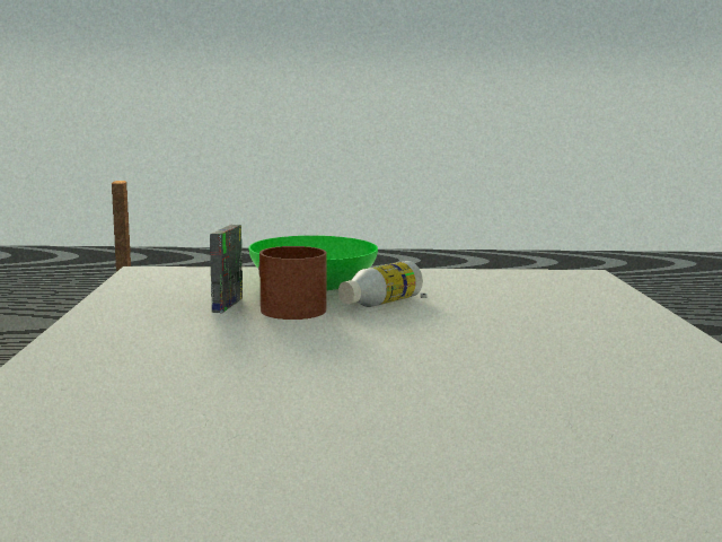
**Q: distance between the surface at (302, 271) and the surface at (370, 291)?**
102 millimetres

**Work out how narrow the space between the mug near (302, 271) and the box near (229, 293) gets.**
23 millimetres

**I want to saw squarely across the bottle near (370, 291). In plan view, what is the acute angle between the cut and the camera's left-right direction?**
45°

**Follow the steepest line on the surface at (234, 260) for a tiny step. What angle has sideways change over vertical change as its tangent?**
0°

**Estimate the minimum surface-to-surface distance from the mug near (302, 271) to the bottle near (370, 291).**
16 millimetres

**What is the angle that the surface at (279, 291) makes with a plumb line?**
0°

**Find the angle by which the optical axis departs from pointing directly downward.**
77°

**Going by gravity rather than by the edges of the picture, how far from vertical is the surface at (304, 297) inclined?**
0°

